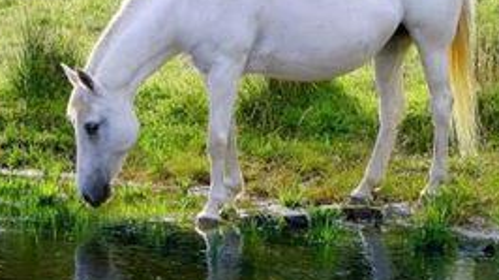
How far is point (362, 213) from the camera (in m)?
10.617
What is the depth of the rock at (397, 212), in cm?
1086.3
